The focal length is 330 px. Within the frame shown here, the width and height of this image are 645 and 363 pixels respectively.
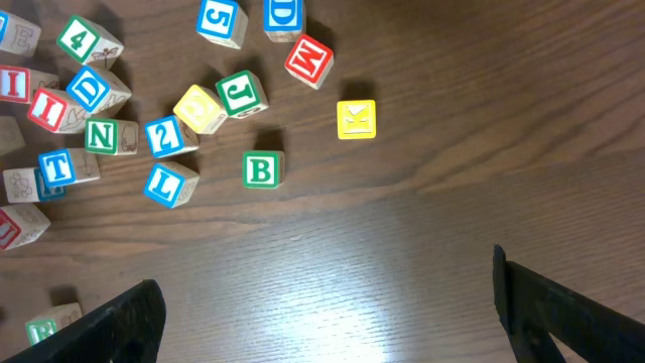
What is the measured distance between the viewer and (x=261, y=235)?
1.023 feet

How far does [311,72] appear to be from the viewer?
0.261 meters

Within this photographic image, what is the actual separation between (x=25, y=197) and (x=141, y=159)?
103mm

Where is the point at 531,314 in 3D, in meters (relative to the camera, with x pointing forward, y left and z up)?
(0.079, -0.052, -0.033)

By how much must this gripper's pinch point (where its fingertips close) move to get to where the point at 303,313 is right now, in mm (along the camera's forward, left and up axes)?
(222, 15, -95)

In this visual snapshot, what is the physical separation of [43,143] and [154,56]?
0.468 ft

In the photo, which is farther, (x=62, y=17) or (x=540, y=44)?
(x=62, y=17)

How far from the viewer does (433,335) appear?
1.017ft

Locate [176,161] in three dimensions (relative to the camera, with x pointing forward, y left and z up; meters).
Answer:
(0.309, 0.135, 0.017)

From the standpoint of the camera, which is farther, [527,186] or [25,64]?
[25,64]

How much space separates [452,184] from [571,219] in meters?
0.111

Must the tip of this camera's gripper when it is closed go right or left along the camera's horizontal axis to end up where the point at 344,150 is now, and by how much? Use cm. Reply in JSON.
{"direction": "right", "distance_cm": 2.3}

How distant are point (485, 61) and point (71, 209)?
41.4 cm

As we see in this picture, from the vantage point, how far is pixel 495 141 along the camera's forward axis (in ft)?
0.939

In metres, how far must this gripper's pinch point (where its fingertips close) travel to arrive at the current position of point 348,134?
0.186

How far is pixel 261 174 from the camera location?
274mm

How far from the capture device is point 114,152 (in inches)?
11.09

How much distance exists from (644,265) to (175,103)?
1.467 ft

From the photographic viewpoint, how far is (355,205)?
0.302 meters

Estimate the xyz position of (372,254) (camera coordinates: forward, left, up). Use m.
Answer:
(0.306, -0.050, -0.070)

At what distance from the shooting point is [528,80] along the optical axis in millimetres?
279

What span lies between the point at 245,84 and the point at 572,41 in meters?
0.277

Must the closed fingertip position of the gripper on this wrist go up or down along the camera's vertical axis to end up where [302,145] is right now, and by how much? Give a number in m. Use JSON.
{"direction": "up", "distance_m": 0.066}

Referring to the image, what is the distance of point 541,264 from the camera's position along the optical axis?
29.5 centimetres

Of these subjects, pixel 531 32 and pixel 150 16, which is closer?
pixel 531 32
